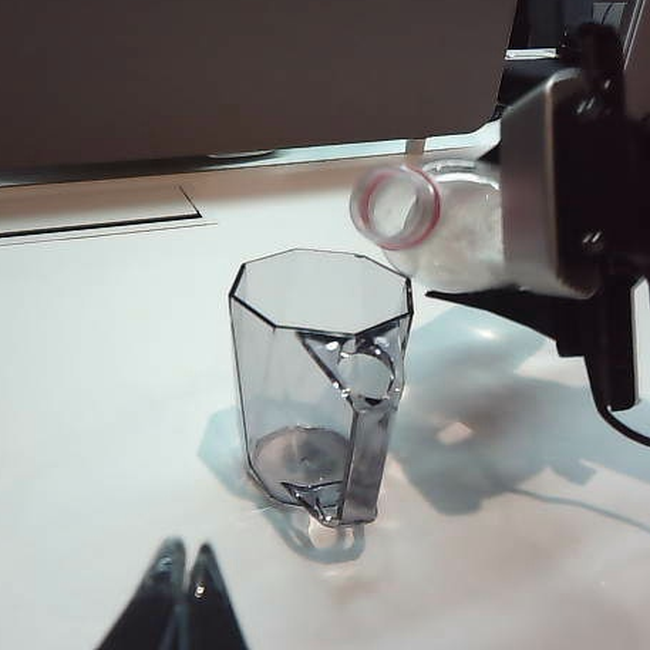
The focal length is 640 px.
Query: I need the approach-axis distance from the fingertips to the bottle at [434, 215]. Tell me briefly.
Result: About 19.4 cm.
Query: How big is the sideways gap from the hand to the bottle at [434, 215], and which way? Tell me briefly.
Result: 8.4 cm right.
